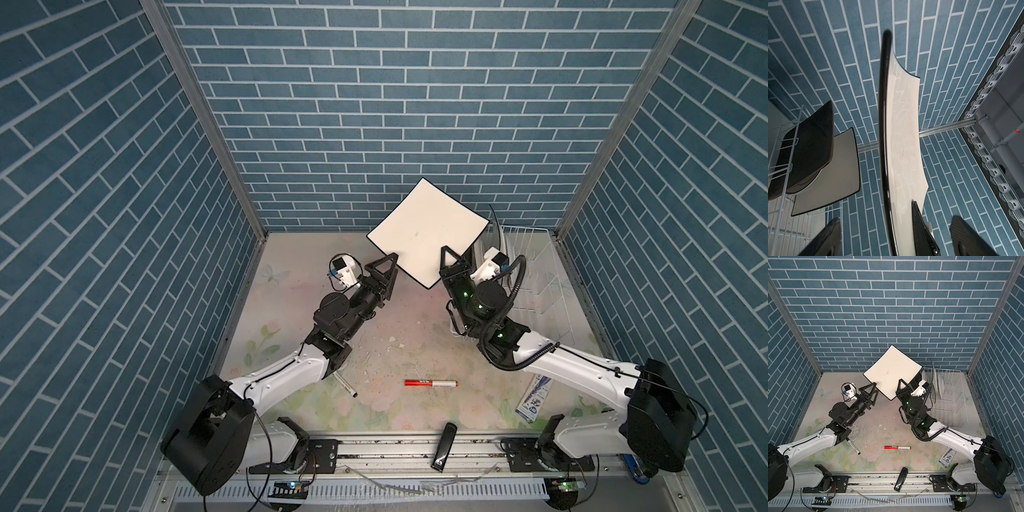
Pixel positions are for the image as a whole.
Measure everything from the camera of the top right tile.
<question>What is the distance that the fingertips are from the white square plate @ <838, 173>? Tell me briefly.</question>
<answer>37.7 centimetres away.</answer>
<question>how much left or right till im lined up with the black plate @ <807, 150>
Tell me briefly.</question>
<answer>It's 20.3 centimetres to the left.</answer>
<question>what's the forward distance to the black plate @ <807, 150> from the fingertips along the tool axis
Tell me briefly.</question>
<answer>23.3 centimetres from the fingertips.</answer>
